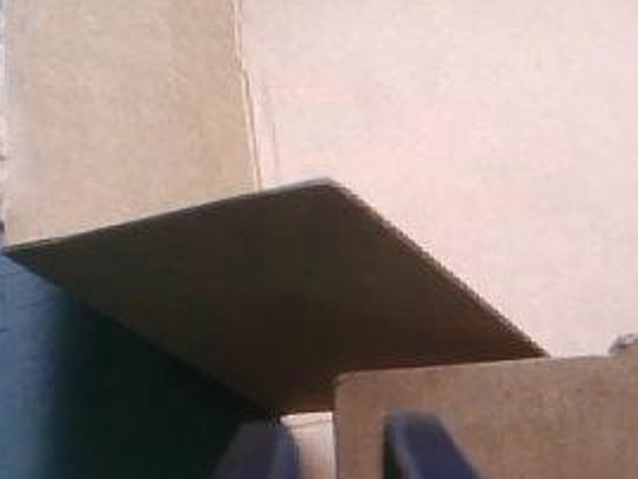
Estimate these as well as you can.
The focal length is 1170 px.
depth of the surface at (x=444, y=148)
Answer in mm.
390 millimeters.
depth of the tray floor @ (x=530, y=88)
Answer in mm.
413 millimeters.
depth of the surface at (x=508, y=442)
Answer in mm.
211 millimeters.
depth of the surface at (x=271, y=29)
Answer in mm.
427 millimeters.
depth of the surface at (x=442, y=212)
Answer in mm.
370 millimeters.
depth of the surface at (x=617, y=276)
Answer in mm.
357 millimeters.
